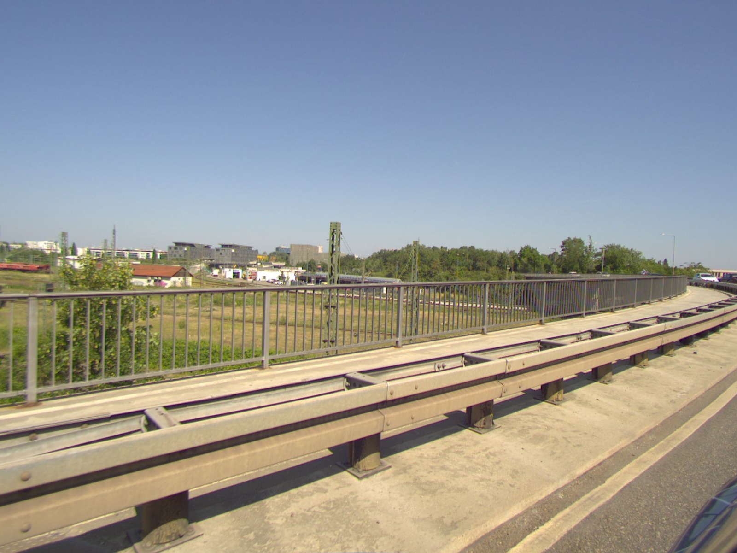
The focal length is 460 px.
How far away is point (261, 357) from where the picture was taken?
4024 centimetres

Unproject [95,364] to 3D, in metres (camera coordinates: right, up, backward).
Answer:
(-10.88, -3.35, -18.02)

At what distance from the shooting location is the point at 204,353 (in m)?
39.2

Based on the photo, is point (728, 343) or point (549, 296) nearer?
point (728, 343)

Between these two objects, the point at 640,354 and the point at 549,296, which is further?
the point at 549,296

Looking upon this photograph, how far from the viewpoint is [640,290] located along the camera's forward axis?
1553 centimetres

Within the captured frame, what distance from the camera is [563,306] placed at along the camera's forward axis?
36.2 feet

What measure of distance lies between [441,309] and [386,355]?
39528 mm

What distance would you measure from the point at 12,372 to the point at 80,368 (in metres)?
2.73

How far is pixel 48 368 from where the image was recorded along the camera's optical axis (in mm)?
17069

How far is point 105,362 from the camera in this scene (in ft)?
55.5

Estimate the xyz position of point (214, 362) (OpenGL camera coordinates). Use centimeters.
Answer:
(-1286, -689, -3809)

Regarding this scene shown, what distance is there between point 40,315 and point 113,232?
1854 inches

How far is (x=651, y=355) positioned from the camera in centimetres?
659

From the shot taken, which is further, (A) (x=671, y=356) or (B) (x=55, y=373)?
(B) (x=55, y=373)

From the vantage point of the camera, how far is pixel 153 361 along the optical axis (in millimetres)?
38620

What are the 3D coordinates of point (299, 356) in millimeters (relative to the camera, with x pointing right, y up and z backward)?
(-5982, -6623, -39449)

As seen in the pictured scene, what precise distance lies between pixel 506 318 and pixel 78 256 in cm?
1543

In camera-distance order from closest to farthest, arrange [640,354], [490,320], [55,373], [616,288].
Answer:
1. [640,354]
2. [490,320]
3. [616,288]
4. [55,373]

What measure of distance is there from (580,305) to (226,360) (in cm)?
3264

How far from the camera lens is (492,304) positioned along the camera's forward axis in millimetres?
8891

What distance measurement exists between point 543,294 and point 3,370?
19652 millimetres

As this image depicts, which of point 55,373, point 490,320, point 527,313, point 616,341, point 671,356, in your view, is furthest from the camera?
point 55,373
